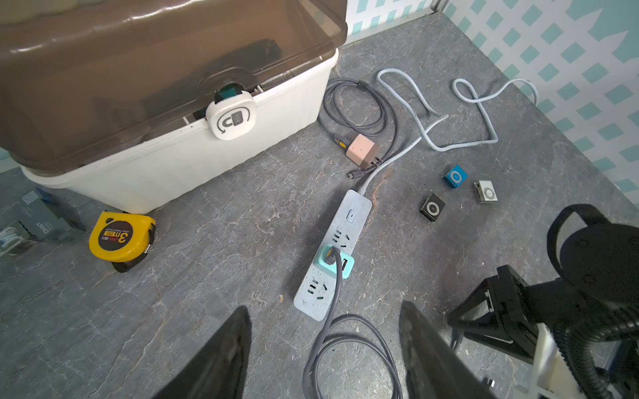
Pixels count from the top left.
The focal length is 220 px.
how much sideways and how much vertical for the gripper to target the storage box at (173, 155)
left: 6.2 inches and up: 0.6 inches
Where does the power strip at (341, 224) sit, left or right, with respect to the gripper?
right
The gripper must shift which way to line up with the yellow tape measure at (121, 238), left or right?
left
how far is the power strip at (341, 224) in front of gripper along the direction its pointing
8.2 inches
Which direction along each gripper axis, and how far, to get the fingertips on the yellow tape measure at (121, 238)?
left: 9.6 inches, down: 3.1 inches and forward: 6.1 inches
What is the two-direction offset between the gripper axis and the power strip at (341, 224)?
right: 1.1 inches and down: 3.8 inches
